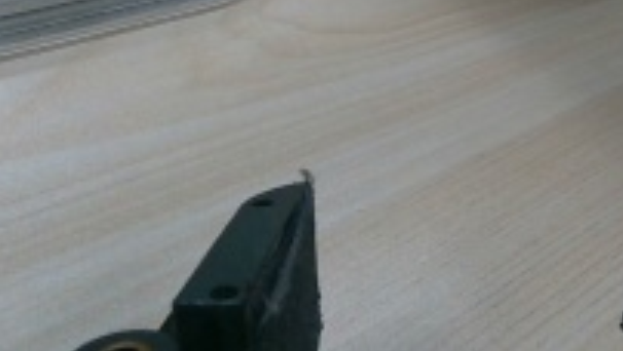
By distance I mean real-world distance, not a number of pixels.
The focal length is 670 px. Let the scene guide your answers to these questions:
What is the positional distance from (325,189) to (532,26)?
0.097 m

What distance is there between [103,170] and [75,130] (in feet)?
0.043

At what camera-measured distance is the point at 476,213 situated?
0.514ft

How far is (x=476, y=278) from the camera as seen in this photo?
0.145 m

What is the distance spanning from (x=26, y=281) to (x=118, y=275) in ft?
0.053

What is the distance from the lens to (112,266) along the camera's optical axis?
13.9cm

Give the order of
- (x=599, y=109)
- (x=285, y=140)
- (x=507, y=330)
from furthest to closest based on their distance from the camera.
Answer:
(x=599, y=109) > (x=285, y=140) > (x=507, y=330)

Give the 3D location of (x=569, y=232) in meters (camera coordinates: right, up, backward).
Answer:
(0.063, -0.014, -0.156)

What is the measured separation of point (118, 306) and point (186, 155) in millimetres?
39

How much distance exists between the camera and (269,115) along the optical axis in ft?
0.554

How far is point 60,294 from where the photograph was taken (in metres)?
0.135

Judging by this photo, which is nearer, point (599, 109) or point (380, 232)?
point (380, 232)

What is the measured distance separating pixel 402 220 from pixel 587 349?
0.050m

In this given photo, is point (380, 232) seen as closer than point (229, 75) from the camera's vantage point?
Yes

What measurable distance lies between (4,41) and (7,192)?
0.045 meters

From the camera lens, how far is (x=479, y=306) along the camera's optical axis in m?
0.141

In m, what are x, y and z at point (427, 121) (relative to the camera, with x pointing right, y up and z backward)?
(0.031, 0.014, -0.174)

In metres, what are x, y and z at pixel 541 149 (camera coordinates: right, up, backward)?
(0.062, 0.007, -0.173)

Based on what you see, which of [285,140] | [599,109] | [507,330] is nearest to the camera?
[507,330]

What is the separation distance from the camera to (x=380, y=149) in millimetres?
166

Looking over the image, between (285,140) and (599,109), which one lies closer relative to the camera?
(285,140)

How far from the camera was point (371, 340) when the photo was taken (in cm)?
13.4

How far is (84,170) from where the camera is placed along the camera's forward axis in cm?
15.3
